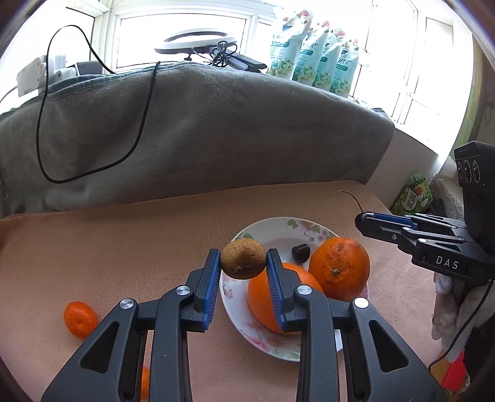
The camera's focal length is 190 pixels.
<question>Find the real distance, not the image one, between the brown kiwi seen at x=243, y=258 and the floral plate seen at x=281, y=233. Use millimeters. Tell me briefly.</question>
<answer>147 mm or so.</answer>
<question>Distance of the floral plate seen at x=281, y=233 from the lens (millimeters)? Tell me briefly.</question>
<answer>244 mm or so.</answer>
<question>What's the camera depth reading for the brown kiwi seen at x=243, y=258 (millimeters)? Tell me briefly.</question>
<answer>106 mm.</answer>
<question>width of the brown kiwi seen at x=243, y=258 (millimeters)? Tell me briefly.</question>
<answer>Probably around 28 mm.</answer>
